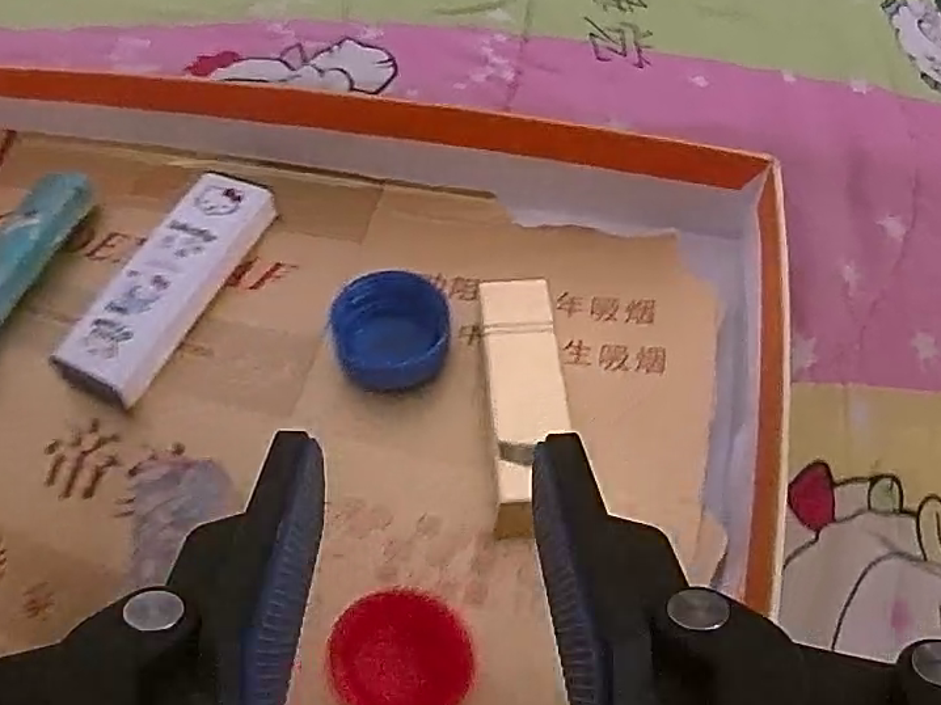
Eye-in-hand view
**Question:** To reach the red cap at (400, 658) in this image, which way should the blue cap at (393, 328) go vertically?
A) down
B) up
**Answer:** A

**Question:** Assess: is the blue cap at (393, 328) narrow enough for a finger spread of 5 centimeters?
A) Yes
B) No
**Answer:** A

